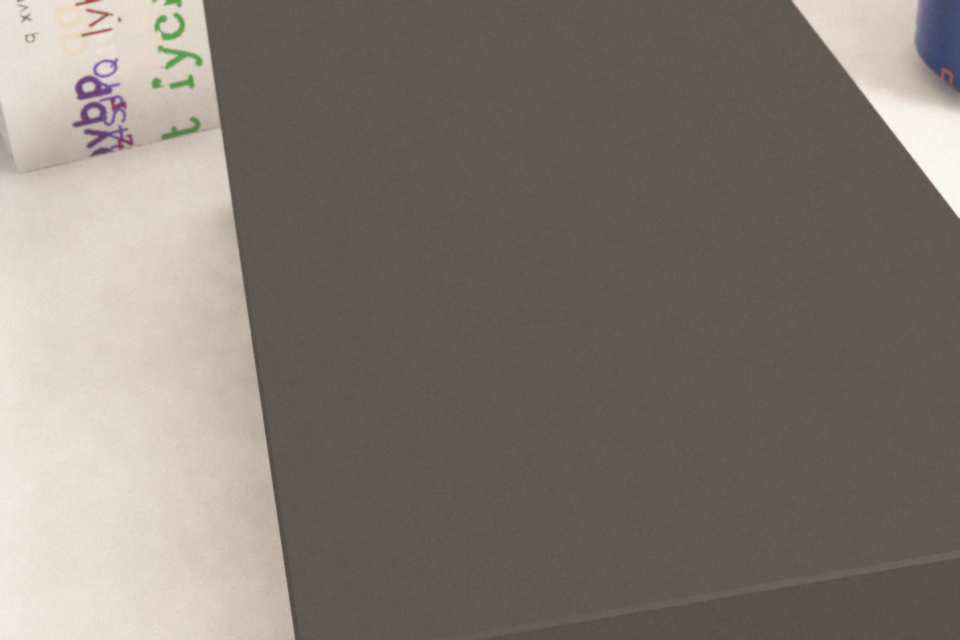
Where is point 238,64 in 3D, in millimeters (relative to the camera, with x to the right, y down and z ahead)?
(-60, -63, 435)

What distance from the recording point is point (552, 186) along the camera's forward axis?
1.258 feet

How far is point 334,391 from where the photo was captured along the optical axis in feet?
1.077

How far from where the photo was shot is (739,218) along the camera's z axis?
0.370 metres

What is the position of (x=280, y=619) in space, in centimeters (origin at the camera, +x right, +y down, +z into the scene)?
(-4.2, 6.4, 37.3)

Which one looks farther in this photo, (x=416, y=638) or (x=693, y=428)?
(x=693, y=428)

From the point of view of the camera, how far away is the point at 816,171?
1.260 ft

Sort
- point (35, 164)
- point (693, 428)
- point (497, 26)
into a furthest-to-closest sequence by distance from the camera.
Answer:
point (35, 164) > point (497, 26) > point (693, 428)

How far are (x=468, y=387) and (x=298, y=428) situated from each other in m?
0.033

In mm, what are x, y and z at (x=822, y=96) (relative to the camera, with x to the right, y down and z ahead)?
(80, -52, 411)

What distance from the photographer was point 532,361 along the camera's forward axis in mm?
333

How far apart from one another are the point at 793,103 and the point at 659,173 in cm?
4.4

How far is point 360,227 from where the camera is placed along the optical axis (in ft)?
1.225

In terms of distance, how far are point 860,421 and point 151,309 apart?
21.9cm

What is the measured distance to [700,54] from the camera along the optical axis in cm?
43.0

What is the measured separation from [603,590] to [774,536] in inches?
1.23

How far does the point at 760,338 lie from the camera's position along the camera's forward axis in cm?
33.6

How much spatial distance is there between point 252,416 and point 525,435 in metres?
0.130

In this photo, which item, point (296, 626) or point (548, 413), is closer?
point (296, 626)

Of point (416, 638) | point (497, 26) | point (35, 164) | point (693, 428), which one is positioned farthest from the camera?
point (35, 164)

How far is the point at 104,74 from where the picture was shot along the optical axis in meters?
0.519

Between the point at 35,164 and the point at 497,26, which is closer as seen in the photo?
the point at 497,26

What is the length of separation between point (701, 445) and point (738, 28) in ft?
0.533
